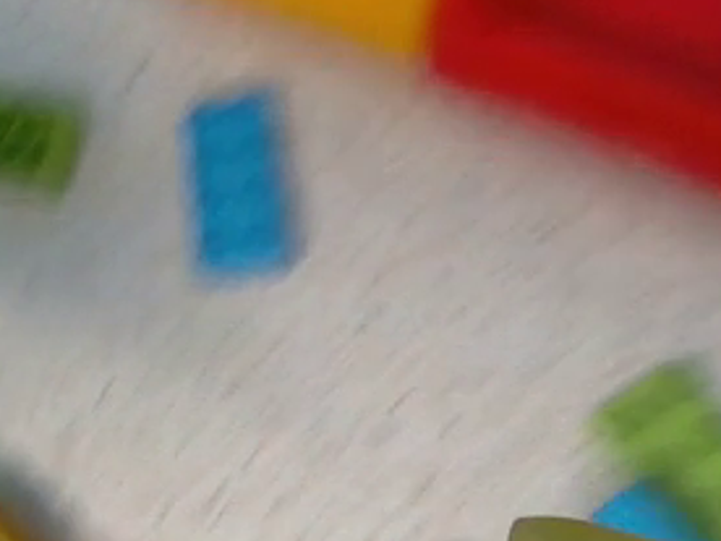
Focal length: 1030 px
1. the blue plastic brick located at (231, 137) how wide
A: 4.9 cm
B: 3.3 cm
B: 3.3 cm
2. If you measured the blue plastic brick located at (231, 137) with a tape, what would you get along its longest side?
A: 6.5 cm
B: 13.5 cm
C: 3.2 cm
A: 6.5 cm
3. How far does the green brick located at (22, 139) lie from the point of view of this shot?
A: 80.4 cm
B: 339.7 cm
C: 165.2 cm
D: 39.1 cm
D: 39.1 cm
